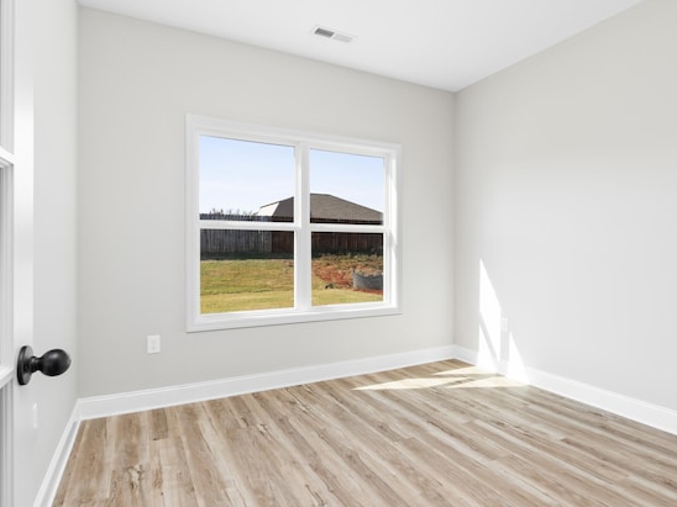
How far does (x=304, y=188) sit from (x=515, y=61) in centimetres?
208

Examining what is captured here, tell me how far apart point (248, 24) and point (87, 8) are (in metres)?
1.04

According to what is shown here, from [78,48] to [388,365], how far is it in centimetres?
340

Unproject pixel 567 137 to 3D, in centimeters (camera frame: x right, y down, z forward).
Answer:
(174, -88, 322)

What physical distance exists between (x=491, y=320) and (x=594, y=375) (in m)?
0.98

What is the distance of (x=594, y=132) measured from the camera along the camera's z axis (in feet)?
9.92

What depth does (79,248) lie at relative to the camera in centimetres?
276

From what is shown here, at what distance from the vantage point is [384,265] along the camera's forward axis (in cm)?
406

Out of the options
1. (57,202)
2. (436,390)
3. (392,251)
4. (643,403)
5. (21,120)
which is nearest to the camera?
(21,120)

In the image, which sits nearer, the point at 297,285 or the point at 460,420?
the point at 460,420

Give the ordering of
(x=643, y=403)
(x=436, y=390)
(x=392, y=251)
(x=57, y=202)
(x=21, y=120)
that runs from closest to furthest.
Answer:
(x=21, y=120), (x=57, y=202), (x=643, y=403), (x=436, y=390), (x=392, y=251)

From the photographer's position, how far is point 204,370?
316 cm

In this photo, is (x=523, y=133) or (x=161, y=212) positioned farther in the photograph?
(x=523, y=133)

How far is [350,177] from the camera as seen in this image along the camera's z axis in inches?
153

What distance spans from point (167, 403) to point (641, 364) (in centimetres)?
321

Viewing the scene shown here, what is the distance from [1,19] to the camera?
2.29ft

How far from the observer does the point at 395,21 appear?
2.98 meters

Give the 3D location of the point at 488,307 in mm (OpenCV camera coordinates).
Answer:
(1377, 498, 3891)

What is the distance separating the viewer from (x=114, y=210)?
9.41 feet

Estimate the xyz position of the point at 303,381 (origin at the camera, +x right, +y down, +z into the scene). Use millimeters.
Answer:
(-290, 1058, 3506)

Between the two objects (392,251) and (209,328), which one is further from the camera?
(392,251)

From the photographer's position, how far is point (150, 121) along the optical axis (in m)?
2.96

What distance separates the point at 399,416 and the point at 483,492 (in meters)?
0.91
